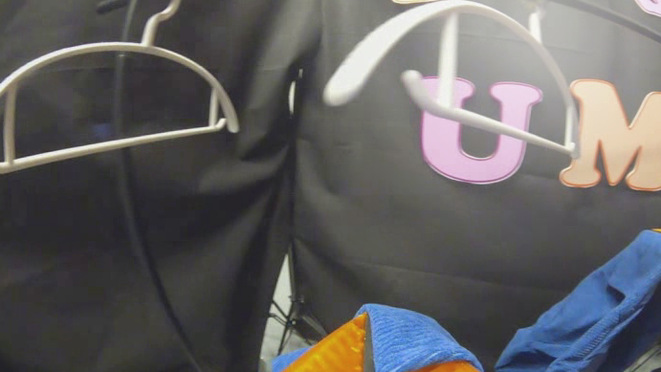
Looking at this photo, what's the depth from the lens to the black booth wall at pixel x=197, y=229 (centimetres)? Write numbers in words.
Sixty-four centimetres

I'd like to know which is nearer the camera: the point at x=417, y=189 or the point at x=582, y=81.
The point at x=582, y=81

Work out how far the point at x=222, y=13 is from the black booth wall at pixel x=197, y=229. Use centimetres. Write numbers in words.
Fifty-six centimetres

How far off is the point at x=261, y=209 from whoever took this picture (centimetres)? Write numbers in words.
Eighty-one centimetres

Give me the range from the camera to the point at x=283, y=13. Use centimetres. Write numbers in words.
Seventy-six centimetres

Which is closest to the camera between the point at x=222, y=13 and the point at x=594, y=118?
The point at x=594, y=118

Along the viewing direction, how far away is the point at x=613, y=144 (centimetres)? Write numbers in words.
Forty-six centimetres

